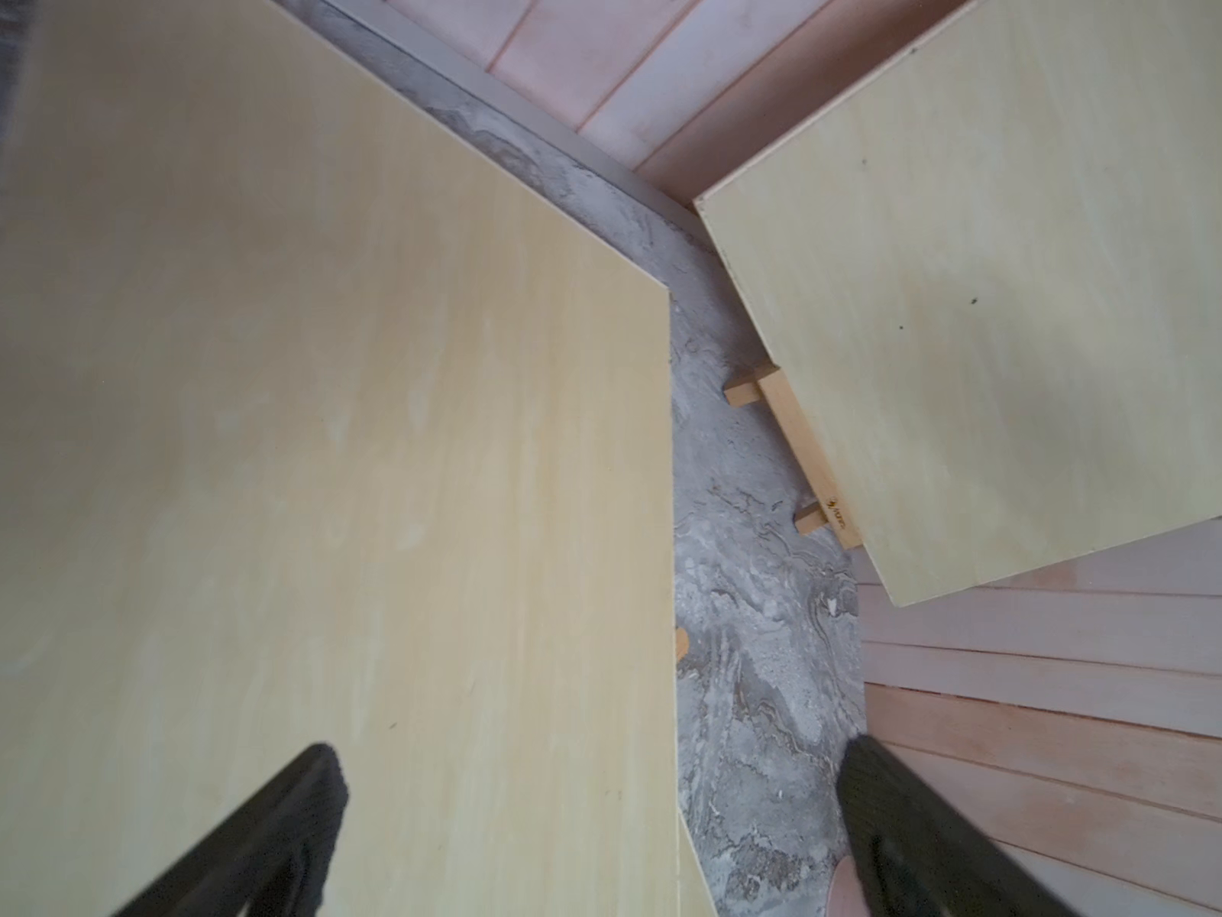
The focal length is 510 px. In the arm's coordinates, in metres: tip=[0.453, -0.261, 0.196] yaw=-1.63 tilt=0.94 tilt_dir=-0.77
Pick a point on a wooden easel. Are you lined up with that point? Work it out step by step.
Wooden easel: pixel (765, 383)
Going straight down, the gripper lands at: (372, 675)
Offset right in the image ≈ 0.300 m
Offset up in the image ≈ 0.174 m
Image right, in the arm's axes = (cos(yaw), sin(yaw)) = (cos(-1.63), sin(-1.63)) = (-0.059, -0.998)
Image up, in the arm's axes = (-sin(yaw), cos(yaw)) = (0.998, -0.059)
Move = offset right × image right + offset up × image up = 0.300 × (-0.059, -0.998) + 0.174 × (0.998, -0.059) = (0.156, -0.310) m
New position = tip + move = (0.453, -0.261) + (0.156, -0.310) = (0.609, -0.571) m
Distance to move = √(0.156² + (-0.310)²) = 0.347 m
Lined up (within 0.02 m)? 0.347 ≥ 0.02, so no
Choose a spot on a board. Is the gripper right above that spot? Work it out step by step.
Board: pixel (1010, 291)
Going straight down, the gripper lands at: (372, 675)
Offset right in the image ≈ 0.352 m
Offset up in the image ≈ 0.206 m
Image right, in the arm's axes = (cos(yaw), sin(yaw)) = (cos(-1.63), sin(-1.63)) = (-0.059, -0.998)
Image up, in the arm's axes = (-sin(yaw), cos(yaw)) = (0.998, -0.059)
Move = offset right × image right + offset up × image up = 0.352 × (-0.059, -0.998) + 0.206 × (0.998, -0.059) = (0.185, -0.363) m
New position = tip + move = (0.453, -0.261) + (0.185, -0.363) = (0.638, -0.624) m
Distance to move = √(0.185² + (-0.363)²) = 0.407 m
Lined up (within 0.02 m)? 0.407 ≥ 0.02, so no
